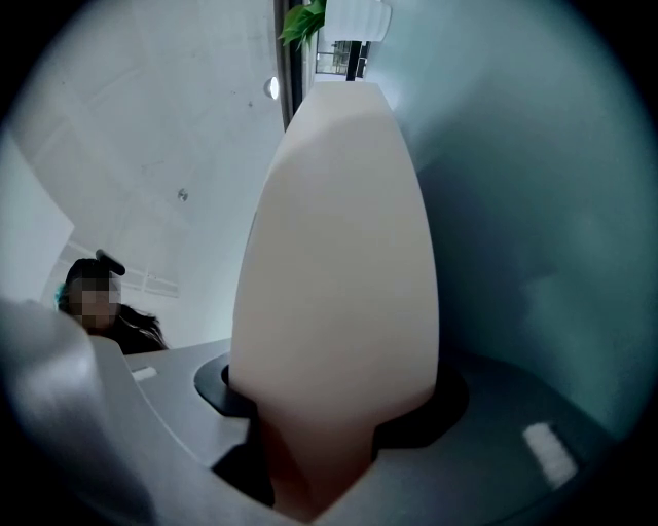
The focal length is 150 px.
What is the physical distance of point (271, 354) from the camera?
0.161ft
